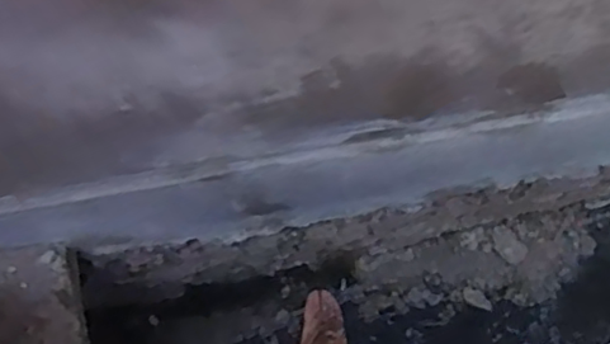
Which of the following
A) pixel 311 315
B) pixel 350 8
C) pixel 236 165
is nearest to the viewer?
pixel 350 8

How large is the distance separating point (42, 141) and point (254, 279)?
0.73 meters

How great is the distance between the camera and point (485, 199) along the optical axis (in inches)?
53.03

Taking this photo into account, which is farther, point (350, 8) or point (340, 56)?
point (340, 56)

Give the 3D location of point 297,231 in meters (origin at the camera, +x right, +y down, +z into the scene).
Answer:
(-0.009, 0.101, 1.329)

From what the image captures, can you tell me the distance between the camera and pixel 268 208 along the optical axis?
1.23 metres

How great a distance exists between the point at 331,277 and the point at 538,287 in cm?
43.9

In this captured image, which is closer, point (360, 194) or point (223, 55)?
point (223, 55)

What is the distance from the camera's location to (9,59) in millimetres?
813

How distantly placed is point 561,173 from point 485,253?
39.6 cm

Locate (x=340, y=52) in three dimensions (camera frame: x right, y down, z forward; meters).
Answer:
(0.043, -0.132, 0.888)

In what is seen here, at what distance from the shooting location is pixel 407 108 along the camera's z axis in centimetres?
103.3

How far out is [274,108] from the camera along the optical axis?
984 mm

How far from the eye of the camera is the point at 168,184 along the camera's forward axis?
1.11 m

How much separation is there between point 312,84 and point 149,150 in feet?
0.76

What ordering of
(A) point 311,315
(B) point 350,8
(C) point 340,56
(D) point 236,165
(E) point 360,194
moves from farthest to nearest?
(A) point 311,315
(E) point 360,194
(D) point 236,165
(C) point 340,56
(B) point 350,8

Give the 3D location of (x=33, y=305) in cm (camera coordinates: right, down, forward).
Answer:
(-37.8, 19.3, 120.5)

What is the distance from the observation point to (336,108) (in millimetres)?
1008

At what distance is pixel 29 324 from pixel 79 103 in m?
0.45

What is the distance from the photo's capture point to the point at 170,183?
110.4 centimetres

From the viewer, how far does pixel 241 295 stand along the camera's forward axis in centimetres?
161.5

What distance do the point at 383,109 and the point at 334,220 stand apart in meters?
0.33
